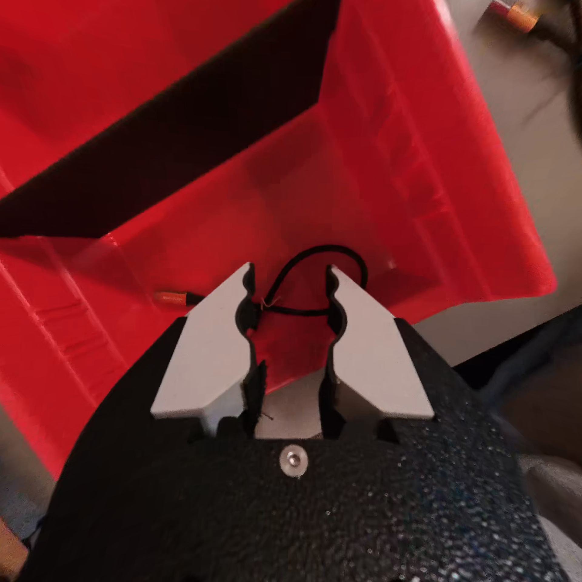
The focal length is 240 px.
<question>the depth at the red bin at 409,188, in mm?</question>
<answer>roughly 121 mm</answer>
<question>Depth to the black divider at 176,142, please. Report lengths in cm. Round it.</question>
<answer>roughly 13 cm</answer>
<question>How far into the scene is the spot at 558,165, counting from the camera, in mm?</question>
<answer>roughly 167 mm</answer>
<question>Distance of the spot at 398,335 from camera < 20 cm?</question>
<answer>yes</answer>
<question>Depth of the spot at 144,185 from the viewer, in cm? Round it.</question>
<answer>roughly 15 cm</answer>
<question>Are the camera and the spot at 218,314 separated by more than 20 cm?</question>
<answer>no</answer>
